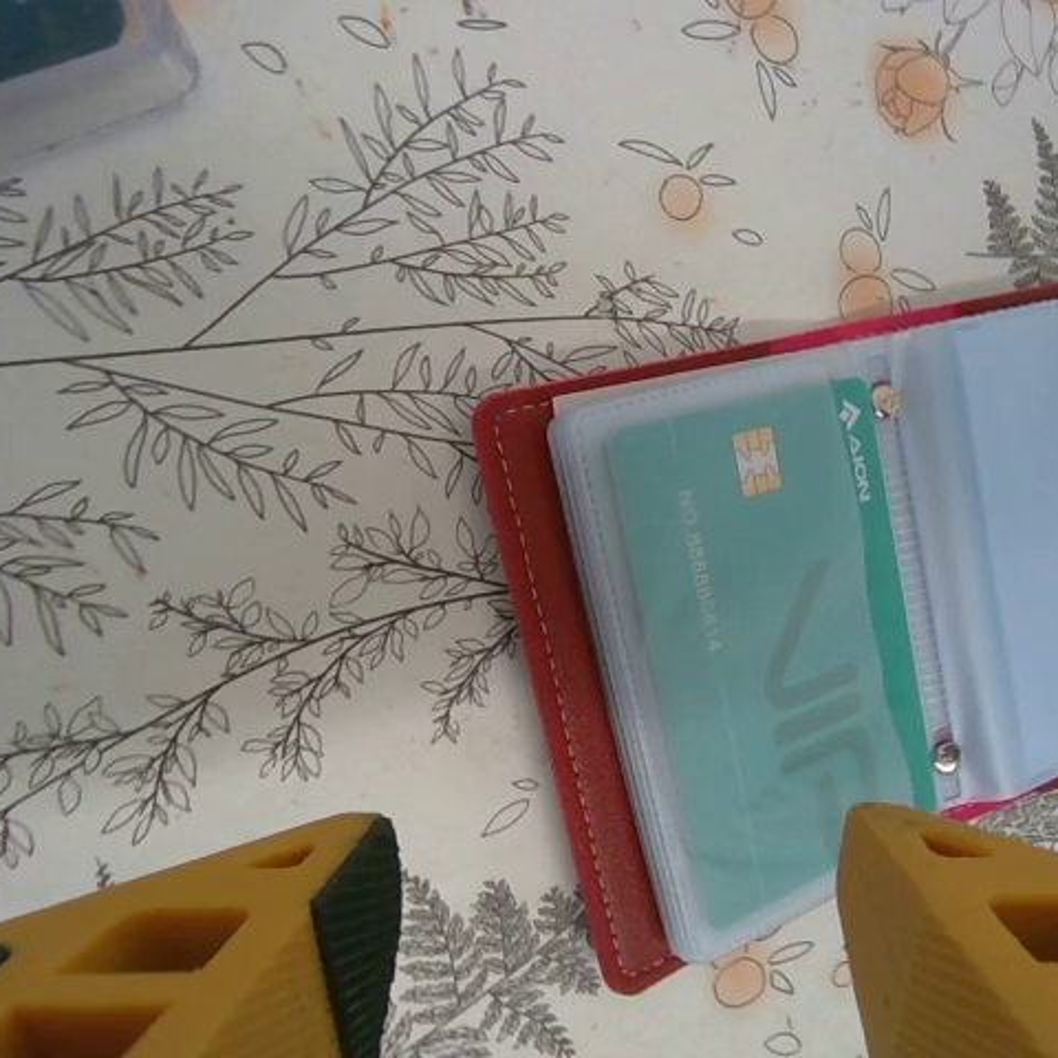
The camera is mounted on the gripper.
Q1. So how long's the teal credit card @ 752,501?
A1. 8.8 cm

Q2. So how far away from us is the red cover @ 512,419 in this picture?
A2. 13.4 cm

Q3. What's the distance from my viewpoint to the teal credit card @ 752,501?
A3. 15.0 cm

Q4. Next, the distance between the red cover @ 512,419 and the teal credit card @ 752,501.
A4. 4.5 cm

